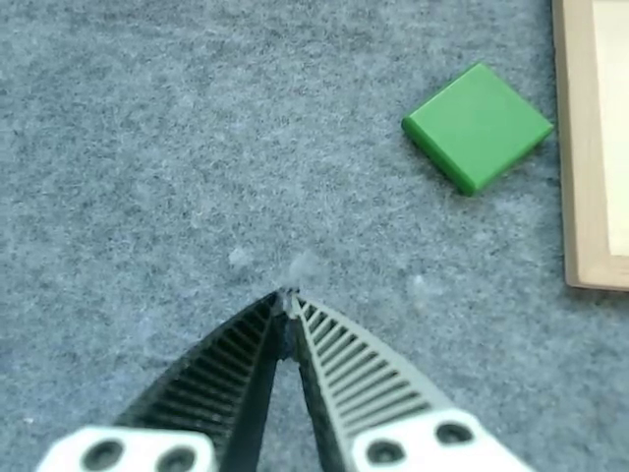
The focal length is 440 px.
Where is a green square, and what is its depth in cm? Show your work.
Position in the image: (479, 126)
Edges: (433, 163), (515, 92)
Size in pixels = √((515 − 433)² + (163 − 92)²) = 108 px
Physical size ≈ 3.6 cm
Distance = focal length × physical size ÷ size in pixels = 440 × 3.6 ÷ 108 = 14.7 cm
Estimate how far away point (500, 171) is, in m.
0.144
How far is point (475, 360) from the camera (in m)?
0.138
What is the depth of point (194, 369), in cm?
9.7
